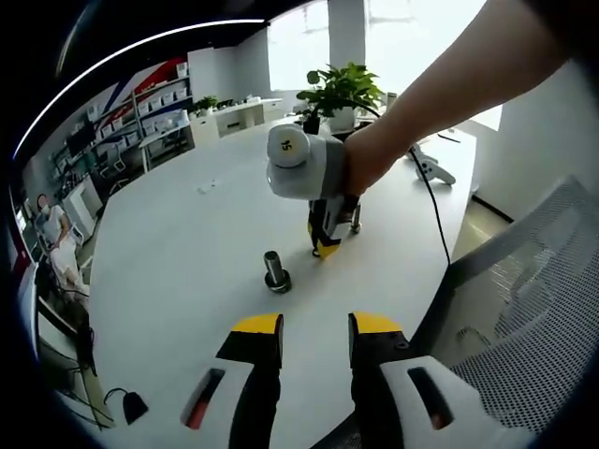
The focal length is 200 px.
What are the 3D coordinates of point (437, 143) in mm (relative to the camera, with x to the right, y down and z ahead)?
(664, -444, 830)

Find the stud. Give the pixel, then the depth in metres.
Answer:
(274, 270), 0.246 metres

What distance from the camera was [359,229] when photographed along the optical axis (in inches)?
13.93

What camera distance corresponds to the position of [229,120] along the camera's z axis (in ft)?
13.723

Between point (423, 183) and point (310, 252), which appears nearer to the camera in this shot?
point (310, 252)

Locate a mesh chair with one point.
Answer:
[524,309]

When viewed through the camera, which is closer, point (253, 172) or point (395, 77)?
point (253, 172)

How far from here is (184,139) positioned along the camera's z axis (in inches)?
130.48

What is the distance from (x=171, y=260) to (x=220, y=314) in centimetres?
17.7

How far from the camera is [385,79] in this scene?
84.40 inches

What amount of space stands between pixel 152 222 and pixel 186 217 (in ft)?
0.444

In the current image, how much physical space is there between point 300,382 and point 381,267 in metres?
0.207

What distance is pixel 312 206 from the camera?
0.292 metres

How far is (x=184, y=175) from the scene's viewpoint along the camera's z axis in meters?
0.624

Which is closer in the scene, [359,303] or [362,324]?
[362,324]

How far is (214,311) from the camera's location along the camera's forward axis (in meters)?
0.248

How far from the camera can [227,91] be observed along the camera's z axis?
4.245 meters

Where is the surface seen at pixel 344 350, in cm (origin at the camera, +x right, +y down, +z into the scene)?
(4.0, 15.1, 20.7)

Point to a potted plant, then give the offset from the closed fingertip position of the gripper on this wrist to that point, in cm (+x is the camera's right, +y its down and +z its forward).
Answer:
(342,88), offset (13.6, -67.4, 60.0)

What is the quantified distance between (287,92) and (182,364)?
464.1cm

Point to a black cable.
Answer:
[440,228]
